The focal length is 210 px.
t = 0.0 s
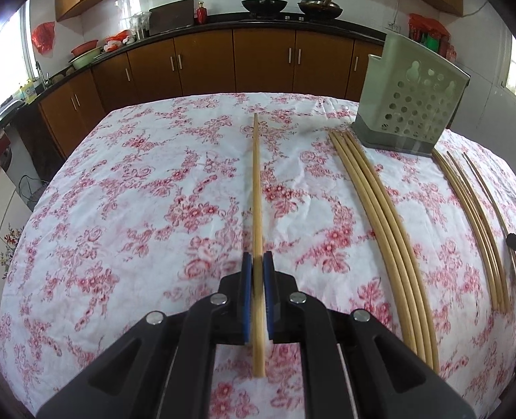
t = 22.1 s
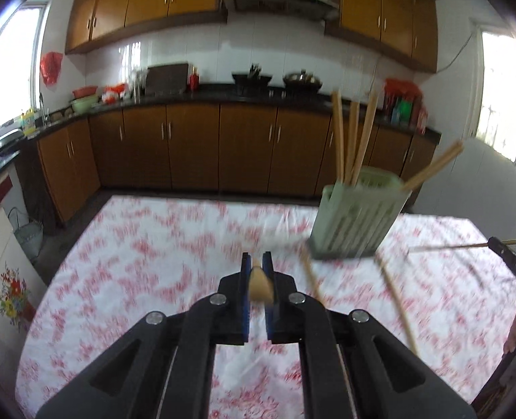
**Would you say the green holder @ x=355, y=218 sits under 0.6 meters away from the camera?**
yes

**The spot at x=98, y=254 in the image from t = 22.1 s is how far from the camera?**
0.260 meters

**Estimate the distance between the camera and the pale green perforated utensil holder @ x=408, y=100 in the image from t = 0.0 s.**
0.153 meters

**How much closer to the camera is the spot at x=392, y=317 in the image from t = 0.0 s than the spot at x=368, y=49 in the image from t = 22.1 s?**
1.205 meters

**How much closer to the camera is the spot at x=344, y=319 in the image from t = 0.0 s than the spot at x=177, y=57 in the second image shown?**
1.301 meters

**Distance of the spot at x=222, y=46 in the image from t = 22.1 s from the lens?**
1.347 meters

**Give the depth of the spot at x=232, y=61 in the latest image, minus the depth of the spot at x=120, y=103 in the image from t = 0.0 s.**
0.254 meters

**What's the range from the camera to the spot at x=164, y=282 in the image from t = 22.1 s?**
0.248 meters

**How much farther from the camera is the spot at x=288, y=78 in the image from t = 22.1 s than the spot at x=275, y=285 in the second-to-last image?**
1.189 meters

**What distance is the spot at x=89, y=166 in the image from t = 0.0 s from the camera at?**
0.193 meters

